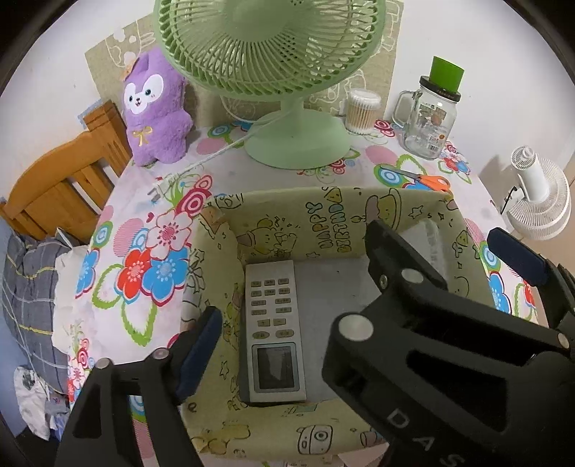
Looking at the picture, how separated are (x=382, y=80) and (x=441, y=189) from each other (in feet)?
0.819

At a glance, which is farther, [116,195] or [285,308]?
[116,195]

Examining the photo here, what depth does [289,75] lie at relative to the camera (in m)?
0.159

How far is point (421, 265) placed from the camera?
6.2cm

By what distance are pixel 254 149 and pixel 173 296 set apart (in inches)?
9.47

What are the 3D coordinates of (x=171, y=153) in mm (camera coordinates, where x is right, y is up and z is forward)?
(-204, 167, 313)

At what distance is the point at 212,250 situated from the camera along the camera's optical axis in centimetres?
14.1

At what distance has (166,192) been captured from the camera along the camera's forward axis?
11.42 inches

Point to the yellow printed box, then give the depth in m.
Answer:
(323, 224), 0.166 m

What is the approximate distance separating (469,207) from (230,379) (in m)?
0.392

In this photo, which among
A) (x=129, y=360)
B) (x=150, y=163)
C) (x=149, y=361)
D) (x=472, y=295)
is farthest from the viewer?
(x=150, y=163)

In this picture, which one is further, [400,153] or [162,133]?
[400,153]

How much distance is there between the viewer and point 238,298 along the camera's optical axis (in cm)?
18.2

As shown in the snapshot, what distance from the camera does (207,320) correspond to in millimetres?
92

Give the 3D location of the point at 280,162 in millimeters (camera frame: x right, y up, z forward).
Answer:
(-14, 128, 300)

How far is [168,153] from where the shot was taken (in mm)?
311

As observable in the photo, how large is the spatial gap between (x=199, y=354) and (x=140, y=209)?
0.974 feet

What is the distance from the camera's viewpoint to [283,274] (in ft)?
0.632
